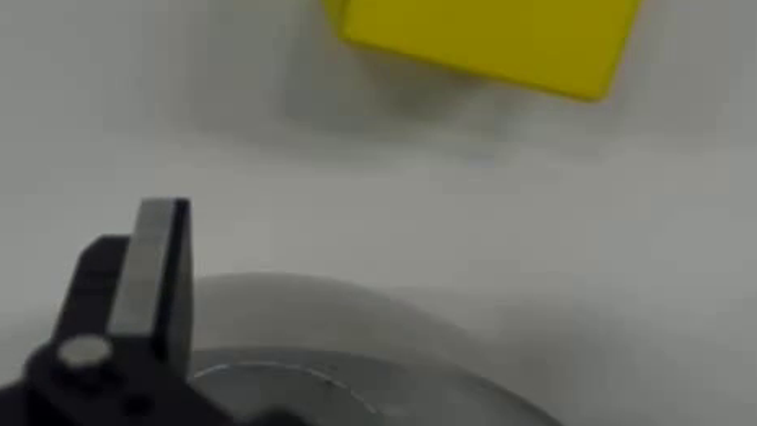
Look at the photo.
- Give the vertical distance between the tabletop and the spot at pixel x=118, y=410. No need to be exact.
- 0.14 metres.
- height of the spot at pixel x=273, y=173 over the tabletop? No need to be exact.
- 0.00 metres.
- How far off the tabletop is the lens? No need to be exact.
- 0.24 metres.
